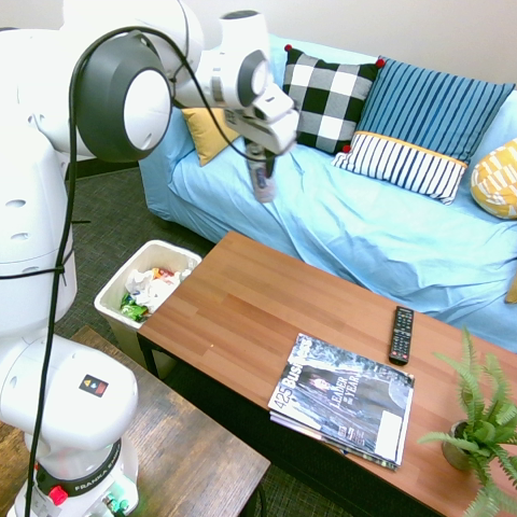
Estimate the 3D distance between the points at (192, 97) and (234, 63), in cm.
9.5
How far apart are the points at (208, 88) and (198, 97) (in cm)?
2.6
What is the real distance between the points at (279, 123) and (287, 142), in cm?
4.5
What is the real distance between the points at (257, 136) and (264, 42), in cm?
18.6
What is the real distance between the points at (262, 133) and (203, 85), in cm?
19.2
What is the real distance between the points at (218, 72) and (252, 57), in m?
0.06
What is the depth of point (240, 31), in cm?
71.4
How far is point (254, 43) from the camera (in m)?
0.72
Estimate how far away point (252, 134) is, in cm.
90.1
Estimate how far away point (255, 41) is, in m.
0.73
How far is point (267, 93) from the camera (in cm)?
81.8
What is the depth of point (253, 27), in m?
0.72
